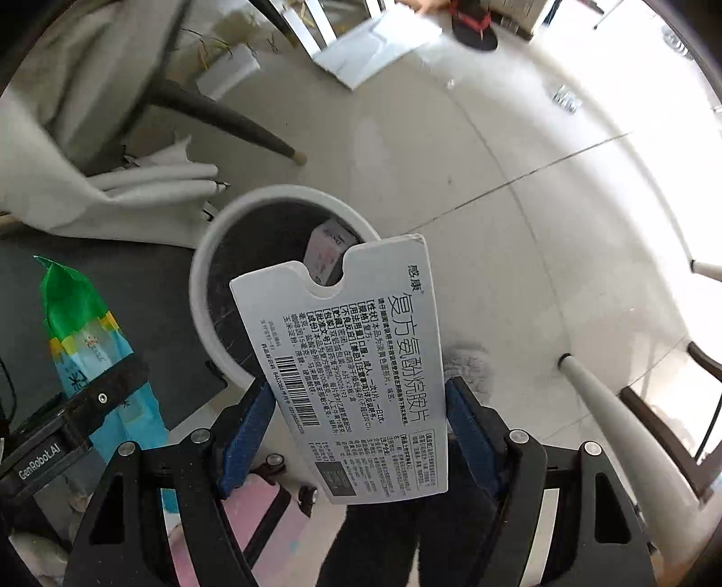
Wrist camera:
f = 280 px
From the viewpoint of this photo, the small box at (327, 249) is 31 cm away.
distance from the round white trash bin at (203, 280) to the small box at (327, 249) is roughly 15 cm
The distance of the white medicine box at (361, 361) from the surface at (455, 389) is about 4 cm.
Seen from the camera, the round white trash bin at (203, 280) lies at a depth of 30 cm.
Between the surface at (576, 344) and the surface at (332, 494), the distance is 55 cm.
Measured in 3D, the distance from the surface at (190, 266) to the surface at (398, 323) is 54 cm.
